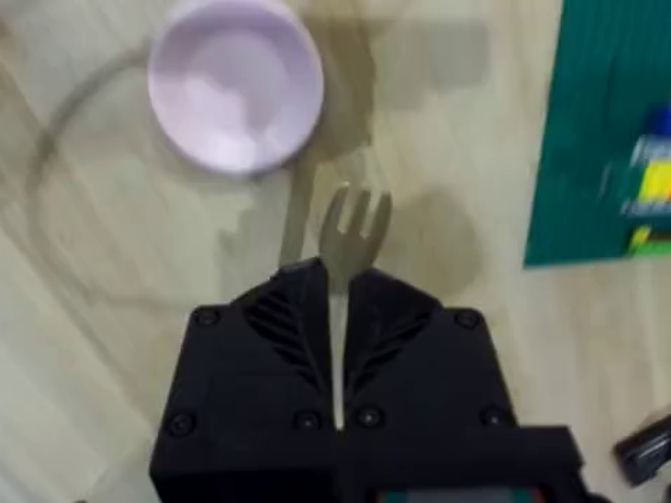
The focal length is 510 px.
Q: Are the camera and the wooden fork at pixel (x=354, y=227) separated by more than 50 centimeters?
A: No.
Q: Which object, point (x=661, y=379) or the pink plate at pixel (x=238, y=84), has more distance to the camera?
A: Point (x=661, y=379).
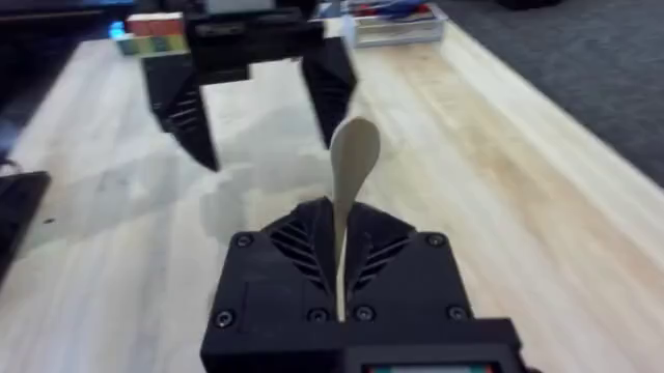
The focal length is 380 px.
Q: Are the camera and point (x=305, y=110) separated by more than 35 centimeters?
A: Yes.
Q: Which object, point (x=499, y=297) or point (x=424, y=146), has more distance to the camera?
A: Point (x=424, y=146).
